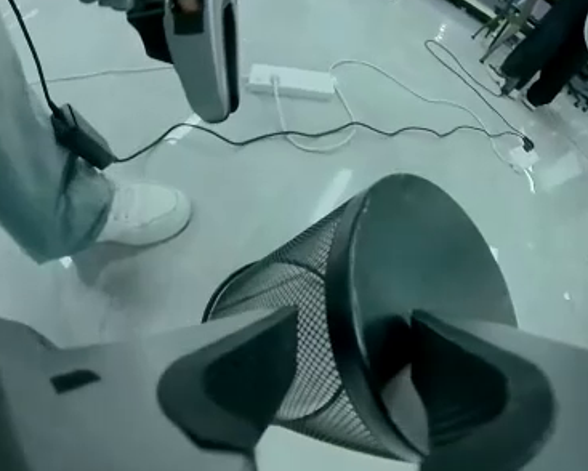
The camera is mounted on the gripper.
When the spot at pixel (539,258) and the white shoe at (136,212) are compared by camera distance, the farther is the spot at pixel (539,258).
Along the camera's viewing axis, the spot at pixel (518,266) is 46.9 centimetres out.
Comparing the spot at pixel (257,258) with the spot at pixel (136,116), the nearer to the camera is the spot at pixel (257,258).
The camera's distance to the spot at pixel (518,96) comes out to 85.4 centimetres.
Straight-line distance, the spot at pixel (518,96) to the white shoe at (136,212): 174.9 centimetres.
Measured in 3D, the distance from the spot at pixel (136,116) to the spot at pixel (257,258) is 43.9 centimetres.
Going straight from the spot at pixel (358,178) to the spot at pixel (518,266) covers 49.7 centimetres.
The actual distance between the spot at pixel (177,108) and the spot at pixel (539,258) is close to 105.7 centimetres.
